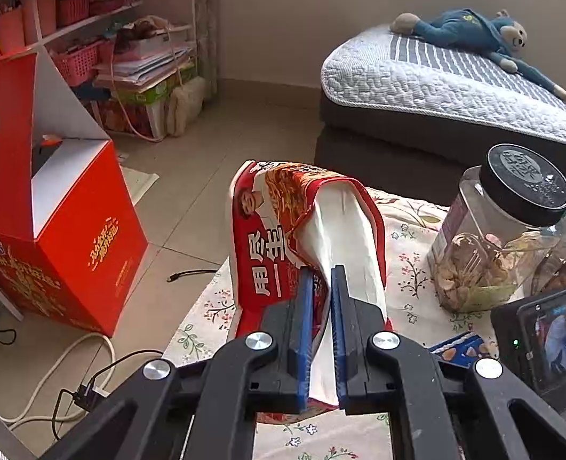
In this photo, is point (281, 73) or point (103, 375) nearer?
point (103, 375)

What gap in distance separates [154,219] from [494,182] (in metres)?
0.746

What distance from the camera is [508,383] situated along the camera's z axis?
0.179 feet

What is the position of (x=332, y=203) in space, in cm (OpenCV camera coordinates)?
(2.0, -1.0, 13.0)

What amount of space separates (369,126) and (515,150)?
320mm

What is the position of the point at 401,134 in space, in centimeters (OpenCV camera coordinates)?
(20.3, -16.3, 52.3)

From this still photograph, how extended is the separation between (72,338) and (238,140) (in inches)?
29.73

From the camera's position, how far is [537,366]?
134 mm

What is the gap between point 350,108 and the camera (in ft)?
1.721

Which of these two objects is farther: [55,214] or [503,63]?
[503,63]

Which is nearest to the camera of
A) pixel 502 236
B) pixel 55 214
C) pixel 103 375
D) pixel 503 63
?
pixel 502 236

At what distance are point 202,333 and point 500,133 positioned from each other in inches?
20.47

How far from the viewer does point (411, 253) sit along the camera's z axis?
1.195 ft

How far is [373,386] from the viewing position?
67 mm

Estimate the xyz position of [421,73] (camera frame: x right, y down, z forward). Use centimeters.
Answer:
(23.5, -26.6, 48.3)

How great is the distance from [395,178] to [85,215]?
0.547 meters

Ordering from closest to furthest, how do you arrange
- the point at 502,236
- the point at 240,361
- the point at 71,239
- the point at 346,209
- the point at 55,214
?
the point at 240,361 → the point at 346,209 → the point at 502,236 → the point at 55,214 → the point at 71,239

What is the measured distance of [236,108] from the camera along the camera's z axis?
46.14 inches

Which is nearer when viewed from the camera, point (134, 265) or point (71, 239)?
point (71, 239)

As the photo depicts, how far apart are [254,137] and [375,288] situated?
0.973 metres

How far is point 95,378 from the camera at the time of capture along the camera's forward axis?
1.665 feet

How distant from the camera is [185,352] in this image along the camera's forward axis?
0.293 metres

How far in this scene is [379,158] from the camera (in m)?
0.576
